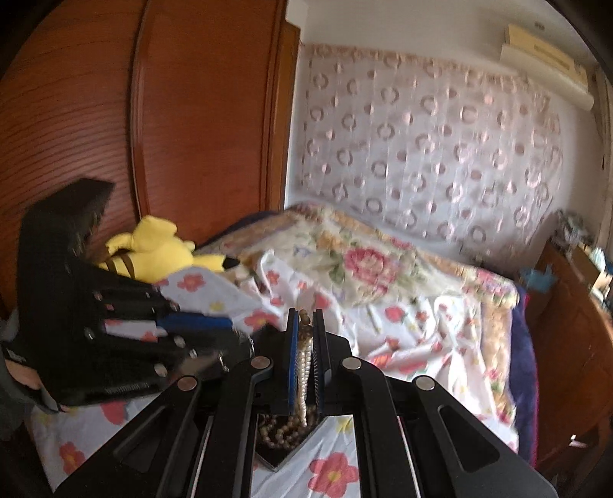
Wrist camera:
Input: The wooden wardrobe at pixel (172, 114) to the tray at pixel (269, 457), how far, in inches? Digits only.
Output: 38.9
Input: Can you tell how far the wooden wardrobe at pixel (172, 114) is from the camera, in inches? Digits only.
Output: 25.9
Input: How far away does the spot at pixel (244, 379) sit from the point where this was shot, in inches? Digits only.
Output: 2.8
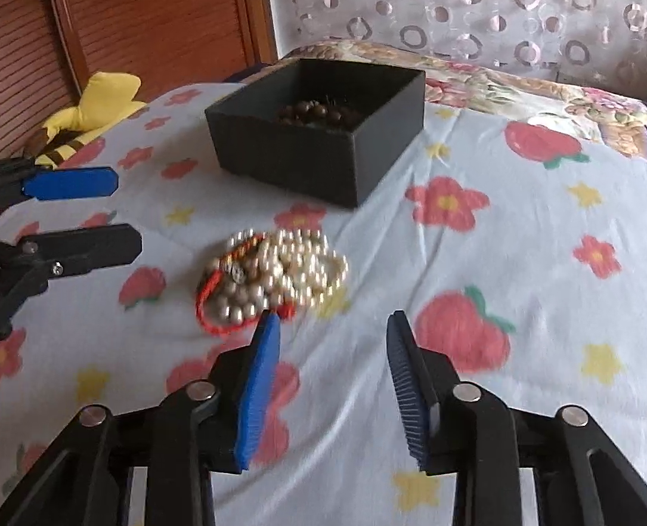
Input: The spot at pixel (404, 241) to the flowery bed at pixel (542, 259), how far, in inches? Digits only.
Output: 3.4
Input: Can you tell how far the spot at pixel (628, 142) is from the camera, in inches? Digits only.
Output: 28.2
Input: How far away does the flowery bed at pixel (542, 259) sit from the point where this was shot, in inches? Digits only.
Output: 7.5
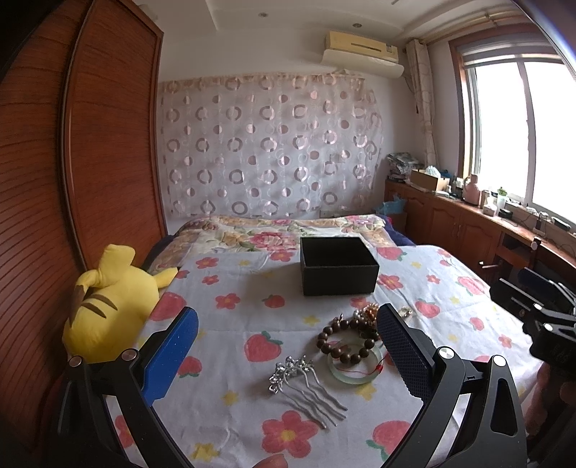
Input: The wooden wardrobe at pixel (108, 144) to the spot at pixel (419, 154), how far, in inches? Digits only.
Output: 103.9
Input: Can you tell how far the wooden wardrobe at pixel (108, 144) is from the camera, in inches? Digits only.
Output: 25.0
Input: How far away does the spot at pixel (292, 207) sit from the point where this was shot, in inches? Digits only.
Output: 88.8
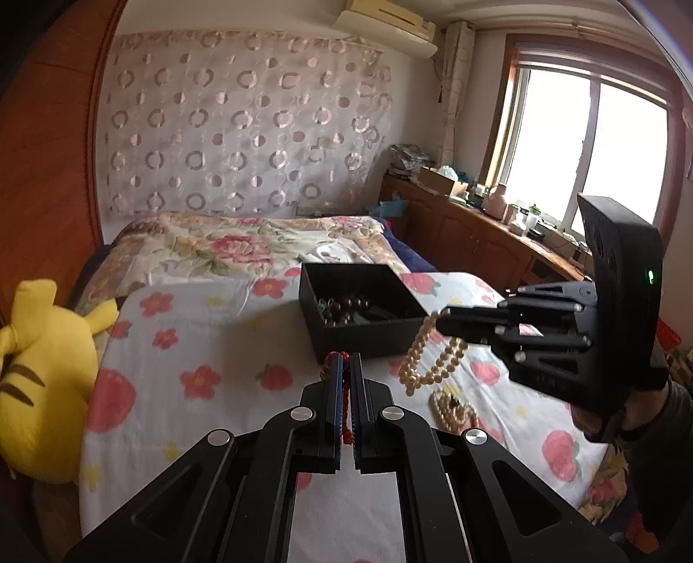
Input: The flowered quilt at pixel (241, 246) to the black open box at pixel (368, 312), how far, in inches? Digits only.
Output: 35.1
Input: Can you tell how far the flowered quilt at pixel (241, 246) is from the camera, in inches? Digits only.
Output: 41.8
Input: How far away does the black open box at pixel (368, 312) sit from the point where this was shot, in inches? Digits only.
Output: 13.5
